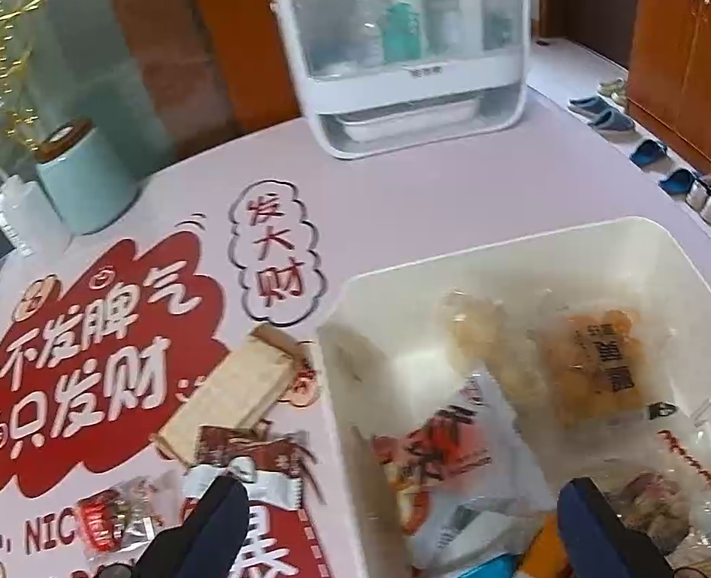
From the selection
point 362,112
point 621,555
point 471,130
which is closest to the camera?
point 621,555

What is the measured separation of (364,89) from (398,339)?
0.266 metres

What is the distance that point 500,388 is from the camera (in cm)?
25.2

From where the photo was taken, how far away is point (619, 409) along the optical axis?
23.6 cm

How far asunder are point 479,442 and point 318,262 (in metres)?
0.244

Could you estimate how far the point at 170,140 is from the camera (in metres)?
0.647

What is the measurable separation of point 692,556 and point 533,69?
266.3 cm

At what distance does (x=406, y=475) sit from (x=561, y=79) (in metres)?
2.557

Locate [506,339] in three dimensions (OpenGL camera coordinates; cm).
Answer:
(9.3, -3.0, -27.3)

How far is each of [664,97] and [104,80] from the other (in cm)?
202.9

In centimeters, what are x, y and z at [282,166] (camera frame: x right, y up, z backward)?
(-8.9, 15.0, -54.5)

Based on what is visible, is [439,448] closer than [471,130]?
Yes

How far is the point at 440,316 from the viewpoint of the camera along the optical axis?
12.19 inches

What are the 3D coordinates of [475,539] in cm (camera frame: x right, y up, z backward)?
(6.3, -13.2, -21.3)

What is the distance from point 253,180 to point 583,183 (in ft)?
1.218

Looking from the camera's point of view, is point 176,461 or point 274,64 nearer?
point 176,461

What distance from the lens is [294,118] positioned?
25.27 inches

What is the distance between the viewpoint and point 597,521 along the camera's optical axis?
80mm

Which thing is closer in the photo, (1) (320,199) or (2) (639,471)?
(2) (639,471)

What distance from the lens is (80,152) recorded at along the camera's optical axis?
47.7 centimetres

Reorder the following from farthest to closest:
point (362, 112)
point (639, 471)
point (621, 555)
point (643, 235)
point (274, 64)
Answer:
point (274, 64)
point (362, 112)
point (643, 235)
point (639, 471)
point (621, 555)

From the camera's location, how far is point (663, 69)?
58.88 inches

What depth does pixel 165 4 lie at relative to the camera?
490mm
